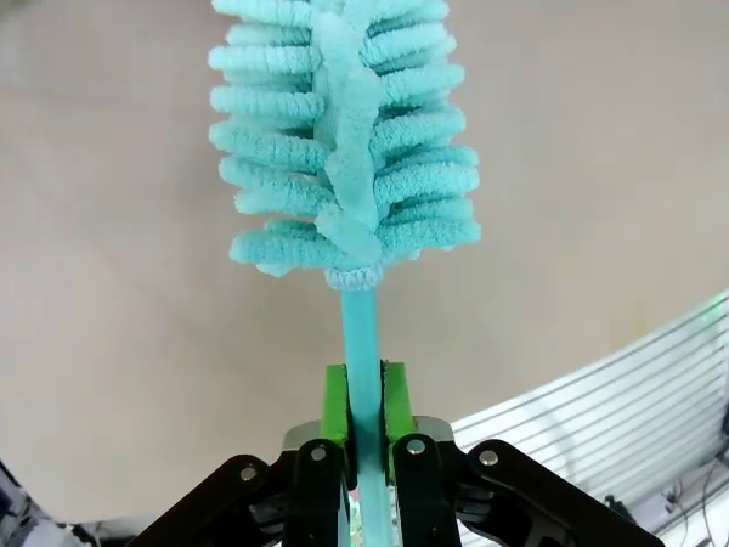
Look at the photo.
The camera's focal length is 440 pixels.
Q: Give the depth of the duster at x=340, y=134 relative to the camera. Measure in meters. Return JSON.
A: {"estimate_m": 0.092}
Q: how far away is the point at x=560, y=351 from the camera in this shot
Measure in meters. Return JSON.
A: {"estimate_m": 0.317}
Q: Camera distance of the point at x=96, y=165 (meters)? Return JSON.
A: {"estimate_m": 0.234}
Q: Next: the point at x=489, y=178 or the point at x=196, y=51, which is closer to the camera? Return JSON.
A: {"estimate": "point at x=196, y=51"}
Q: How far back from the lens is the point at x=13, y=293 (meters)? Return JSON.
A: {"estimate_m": 0.247}
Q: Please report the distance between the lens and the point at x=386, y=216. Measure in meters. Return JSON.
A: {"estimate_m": 0.106}
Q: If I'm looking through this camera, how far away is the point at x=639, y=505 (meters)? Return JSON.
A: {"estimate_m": 0.588}
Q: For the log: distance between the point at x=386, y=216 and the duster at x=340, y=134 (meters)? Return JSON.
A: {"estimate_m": 0.024}
